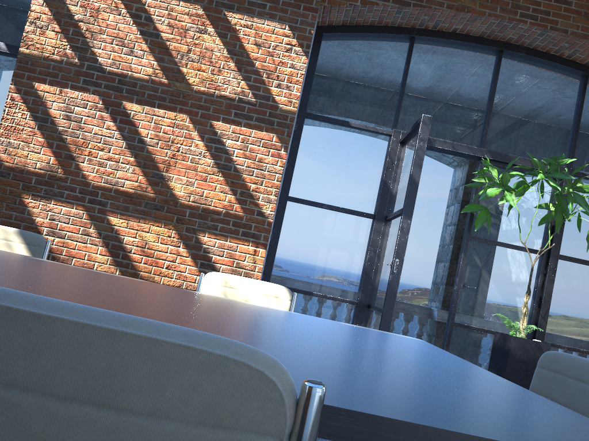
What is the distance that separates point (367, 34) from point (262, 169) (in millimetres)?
1767

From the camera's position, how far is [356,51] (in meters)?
4.93

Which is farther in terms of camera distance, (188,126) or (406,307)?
(406,307)

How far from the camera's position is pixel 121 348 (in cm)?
44

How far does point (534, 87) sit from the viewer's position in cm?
496

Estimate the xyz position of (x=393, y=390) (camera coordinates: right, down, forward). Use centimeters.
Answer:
(19, 29, 100)

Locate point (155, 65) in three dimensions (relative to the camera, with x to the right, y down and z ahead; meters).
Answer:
(-1.20, -1.51, 4.38)

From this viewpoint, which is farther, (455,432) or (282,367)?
(455,432)

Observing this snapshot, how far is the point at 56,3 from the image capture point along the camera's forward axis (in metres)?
4.38

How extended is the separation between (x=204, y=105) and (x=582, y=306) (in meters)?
3.96

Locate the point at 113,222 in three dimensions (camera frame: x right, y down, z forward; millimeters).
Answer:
(-1519, -154, 4279)

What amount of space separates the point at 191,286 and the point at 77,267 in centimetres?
181

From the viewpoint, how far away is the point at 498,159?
4.82 meters

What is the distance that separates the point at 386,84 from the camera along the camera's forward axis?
492cm

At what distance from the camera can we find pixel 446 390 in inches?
45.0

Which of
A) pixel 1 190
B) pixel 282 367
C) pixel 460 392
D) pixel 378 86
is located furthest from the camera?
pixel 378 86

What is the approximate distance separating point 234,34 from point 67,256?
93.2 inches

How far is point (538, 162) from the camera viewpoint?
4161 mm

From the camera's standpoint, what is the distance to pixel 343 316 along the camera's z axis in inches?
187

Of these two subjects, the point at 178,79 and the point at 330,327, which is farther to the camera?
the point at 178,79

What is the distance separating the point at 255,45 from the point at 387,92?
1359mm

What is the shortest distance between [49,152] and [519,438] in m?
4.38

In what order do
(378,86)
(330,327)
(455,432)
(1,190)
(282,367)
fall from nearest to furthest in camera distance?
(282,367) < (455,432) < (330,327) < (1,190) < (378,86)
